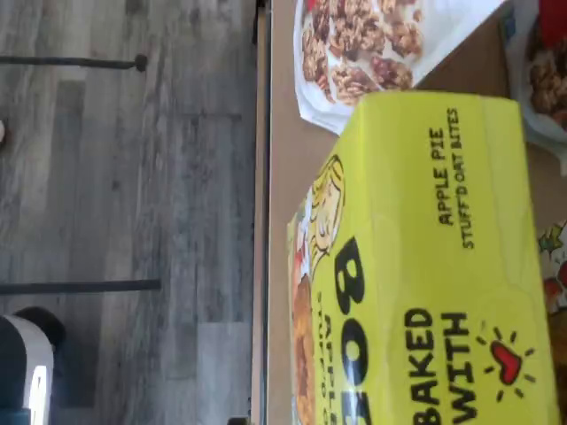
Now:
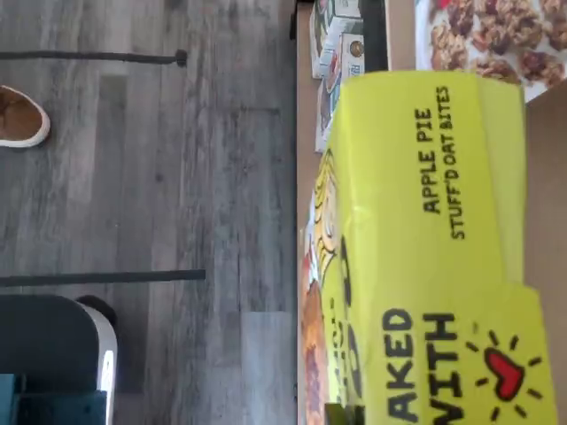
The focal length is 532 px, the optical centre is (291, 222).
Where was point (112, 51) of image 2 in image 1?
[70, 56]
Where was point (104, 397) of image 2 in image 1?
[27, 416]
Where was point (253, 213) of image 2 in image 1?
[212, 221]
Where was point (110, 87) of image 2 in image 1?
[67, 93]
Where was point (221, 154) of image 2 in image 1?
[180, 161]
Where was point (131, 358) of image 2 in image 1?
[82, 371]
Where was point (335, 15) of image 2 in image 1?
hidden
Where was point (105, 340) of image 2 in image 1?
[36, 355]
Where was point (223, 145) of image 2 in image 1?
[183, 152]
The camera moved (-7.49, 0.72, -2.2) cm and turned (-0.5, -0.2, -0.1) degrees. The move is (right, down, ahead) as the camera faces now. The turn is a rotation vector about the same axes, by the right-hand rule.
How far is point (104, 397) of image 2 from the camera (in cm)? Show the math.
Match in image 1: (27, 416)
Lens distortion: small
Without the rotation = (27, 416) rotated by (0.5, 0.2, 0.1) degrees = (30, 410)
Shift in x = 30 - 104 = -74 px
Pixels from centre = 30 - 291 = -261 px
Depth = (focal length · move right - pixels from centre · move ahead) / shift = (532 · (-7.49) - (-261) · (-2.2)) / (-74) = (-3984.68 - 574.2) / (-74) = -4558.88 / (-74) = 61.6 cm
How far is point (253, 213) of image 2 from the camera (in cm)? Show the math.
Match in image 1: (212, 221)
Lens distortion: small
Without the rotation = (212, 221) rotated by (0.5, 0.2, 0.1) degrees = (214, 216)
Shift in x = 214 - 253 = -39 px
Pixels from centre = 214 - 291 = -77 px
Depth = (focal length · move right - pixels from centre · move ahead) / shift = (532 · (-7.49) - (-77) · (-2.2)) / (-39) = (-3984.68 - 169.4) / (-39) = -4154.08 / (-39) = 106.5 cm
